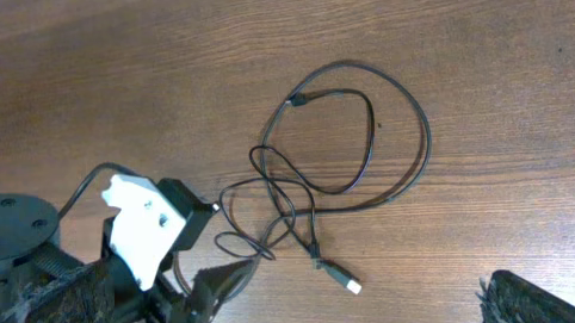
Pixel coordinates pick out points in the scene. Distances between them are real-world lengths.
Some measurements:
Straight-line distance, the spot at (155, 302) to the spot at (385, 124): 27 cm.
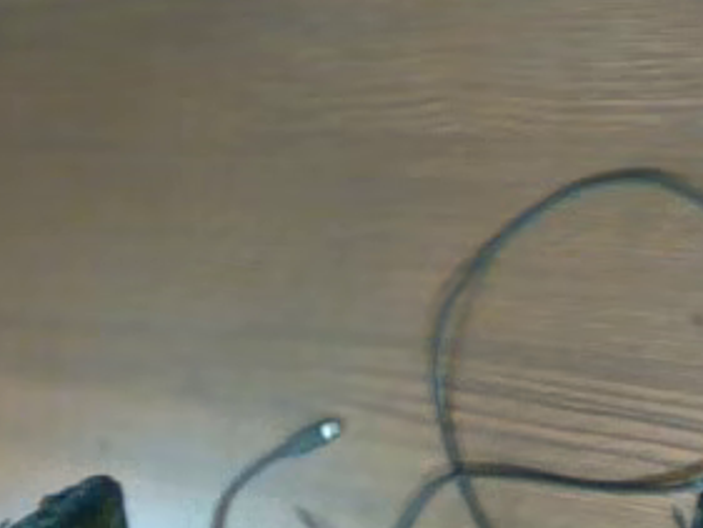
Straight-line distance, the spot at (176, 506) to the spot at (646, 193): 34 cm.
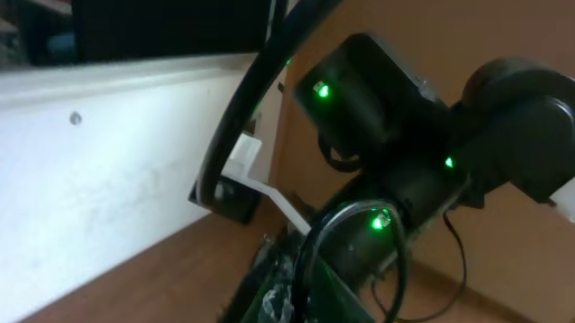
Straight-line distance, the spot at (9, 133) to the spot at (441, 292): 87 cm.
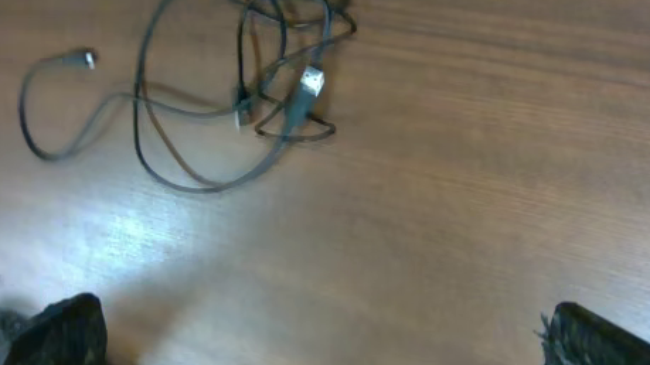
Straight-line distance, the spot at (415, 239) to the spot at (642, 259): 13 cm.
